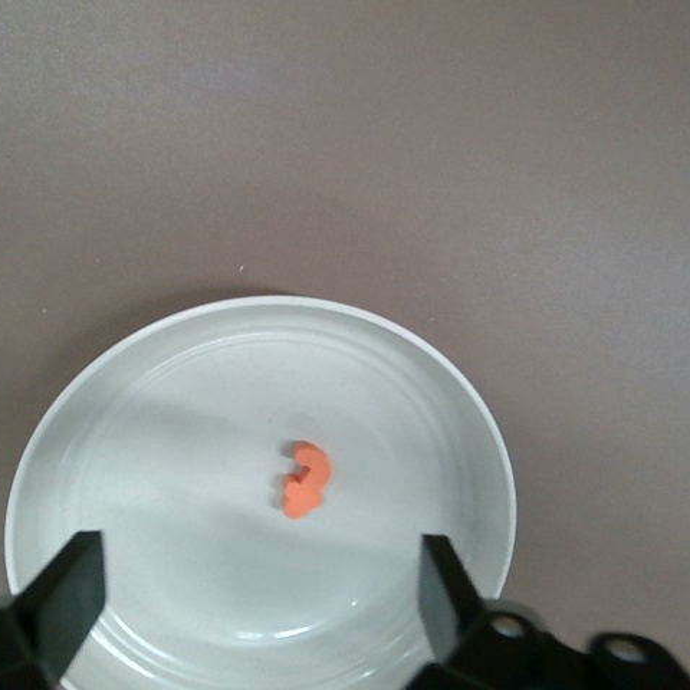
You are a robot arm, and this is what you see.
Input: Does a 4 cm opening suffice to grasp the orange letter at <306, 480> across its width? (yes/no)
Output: Yes
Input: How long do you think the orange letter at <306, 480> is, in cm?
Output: ~3.2 cm
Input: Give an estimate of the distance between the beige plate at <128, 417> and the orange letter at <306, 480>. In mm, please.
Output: ~76 mm
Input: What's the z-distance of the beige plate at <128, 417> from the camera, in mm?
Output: ~216 mm
